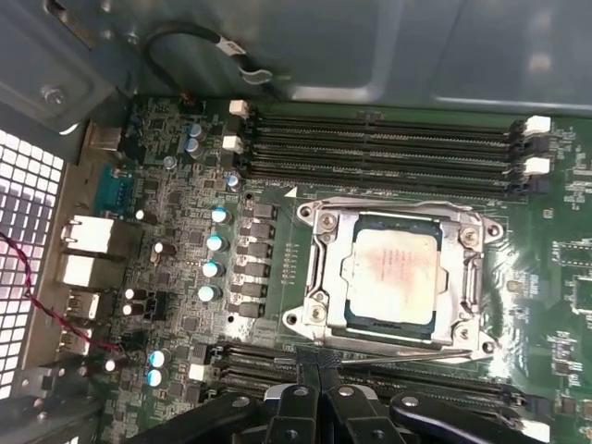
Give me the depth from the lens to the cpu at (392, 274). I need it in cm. ~17.8 centimeters
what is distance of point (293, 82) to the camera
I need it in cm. ~19.8 centimeters
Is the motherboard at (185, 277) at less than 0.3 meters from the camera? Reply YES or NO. YES
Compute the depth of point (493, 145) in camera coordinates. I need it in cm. ~18.7 centimeters
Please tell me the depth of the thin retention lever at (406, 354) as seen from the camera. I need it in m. ~0.177 meters
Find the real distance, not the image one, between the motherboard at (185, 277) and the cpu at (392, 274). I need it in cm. ~11.0 centimeters
